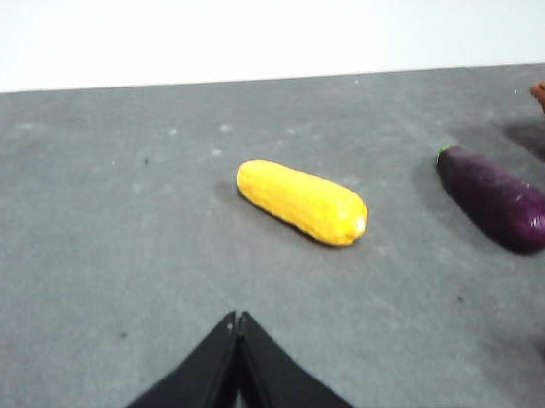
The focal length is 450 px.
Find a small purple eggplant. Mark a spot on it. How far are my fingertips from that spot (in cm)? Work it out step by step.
Where the fingertips would meet: at (237, 326), depth ~ 13.3 cm
Small purple eggplant: at (495, 197), depth ~ 34.6 cm
Forward = object depth - fingertip depth = 34.6 - 13.3 = 21.3 cm
Right of the fingertips ~ 19.9 cm
Down from the fingertips ~ -5.7 cm
Distance = sqrt(forward**2 + right**2 + down**2) = sqrt(21.3**2 + 19.9**2 + (-5.7)**2) = 29.7 cm
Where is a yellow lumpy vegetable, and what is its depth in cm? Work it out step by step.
Location: (301, 202)
Edge pixels: (291, 224), (312, 175)
Size in the image = sqrt((312 - 291)**2 + (224 - 175)**2) = 53 px
Real size ~ 4.3 cm
Depth = focal length * real size / size in the image = 450 * 4.3 / 53 = 36.5 cm
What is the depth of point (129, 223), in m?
0.376
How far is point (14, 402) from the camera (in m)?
0.237
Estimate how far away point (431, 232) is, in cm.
35.8
